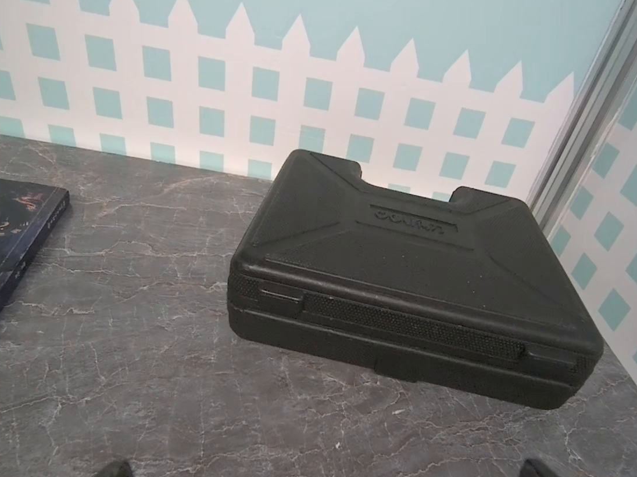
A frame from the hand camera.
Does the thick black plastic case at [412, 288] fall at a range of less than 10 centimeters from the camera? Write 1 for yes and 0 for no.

0

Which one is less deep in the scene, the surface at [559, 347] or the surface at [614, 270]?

The surface at [559, 347], I think.

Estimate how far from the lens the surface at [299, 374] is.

Approximately 25.0 centimeters.

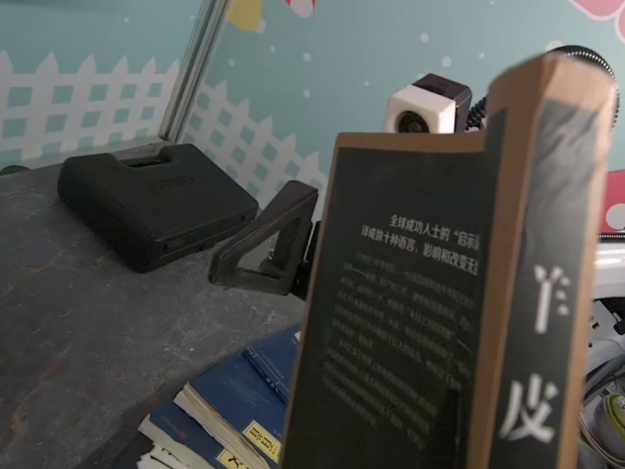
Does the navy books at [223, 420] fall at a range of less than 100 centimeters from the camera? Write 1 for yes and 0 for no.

1

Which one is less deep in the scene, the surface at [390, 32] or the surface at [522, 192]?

The surface at [522, 192], I think.

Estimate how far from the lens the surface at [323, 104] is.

Approximately 80.8 centimeters.

